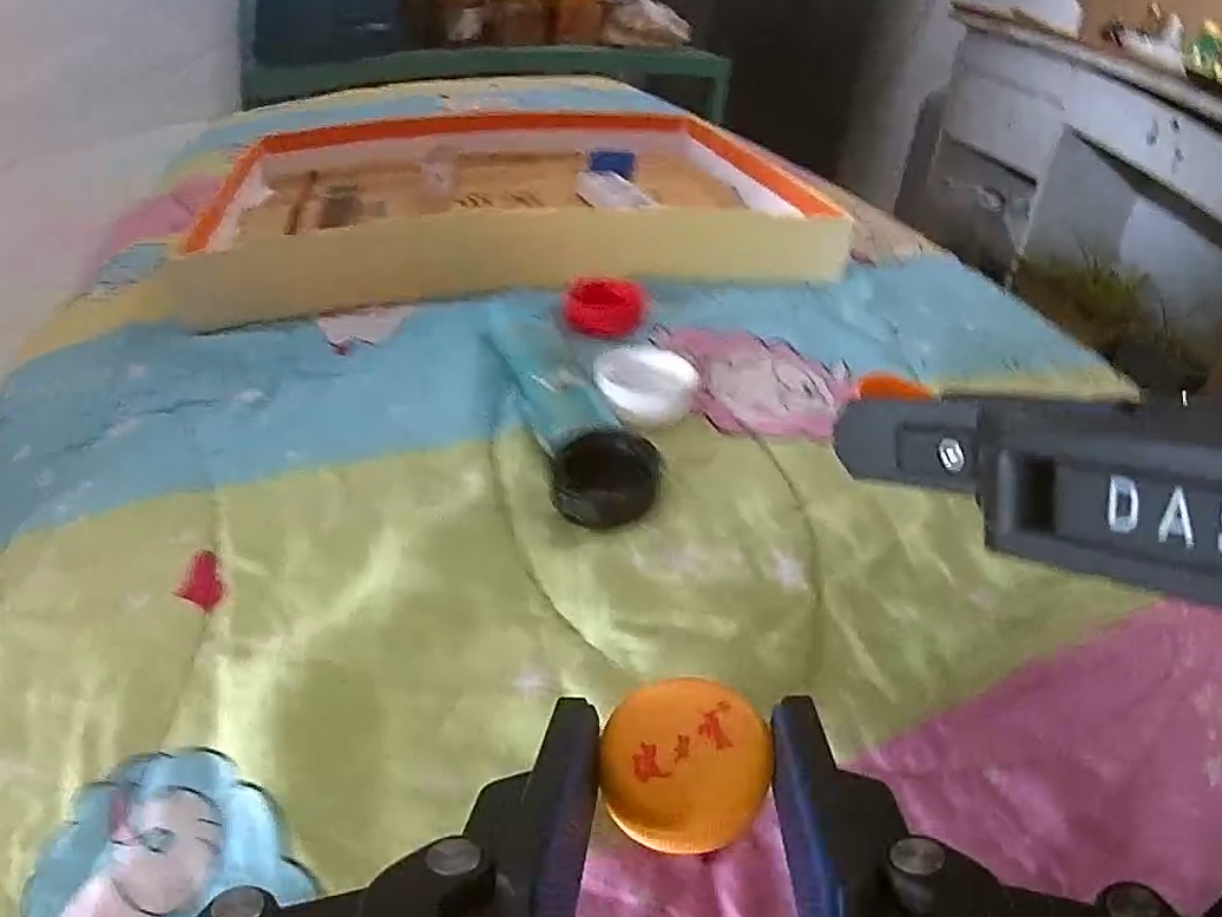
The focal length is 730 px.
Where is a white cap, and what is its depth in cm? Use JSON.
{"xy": [644, 381], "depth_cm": 22.3}
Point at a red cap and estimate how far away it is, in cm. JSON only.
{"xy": [603, 305], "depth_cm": 27.1}
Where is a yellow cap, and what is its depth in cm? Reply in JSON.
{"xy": [685, 781], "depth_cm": 11.0}
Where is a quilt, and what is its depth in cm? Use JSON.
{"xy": [367, 602], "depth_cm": 15.4}
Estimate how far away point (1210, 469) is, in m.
0.065
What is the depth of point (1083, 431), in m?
0.078
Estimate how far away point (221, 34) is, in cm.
60.0
